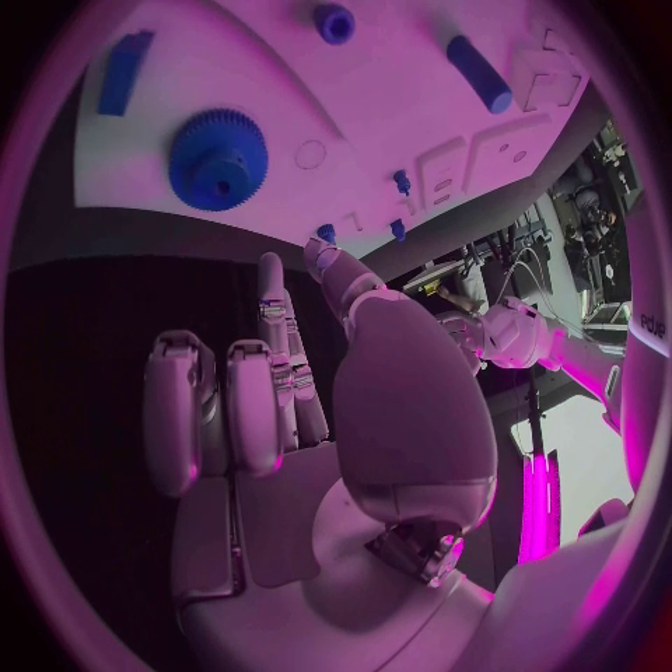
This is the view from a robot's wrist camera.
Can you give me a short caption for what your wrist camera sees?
A robotic hand reaches toward a white board of blue parts under pink-tinted light.
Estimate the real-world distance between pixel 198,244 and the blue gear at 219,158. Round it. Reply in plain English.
Roughly 11 centimetres.
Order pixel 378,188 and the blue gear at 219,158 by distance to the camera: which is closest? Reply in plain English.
The blue gear at 219,158 is closer to the camera.
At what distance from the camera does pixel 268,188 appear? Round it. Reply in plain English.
Its depth is about 13 centimetres.
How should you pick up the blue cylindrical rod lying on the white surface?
Grip it across its narrow width near the middle, gently enough that it doesn't roll away.
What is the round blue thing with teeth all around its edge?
A gear
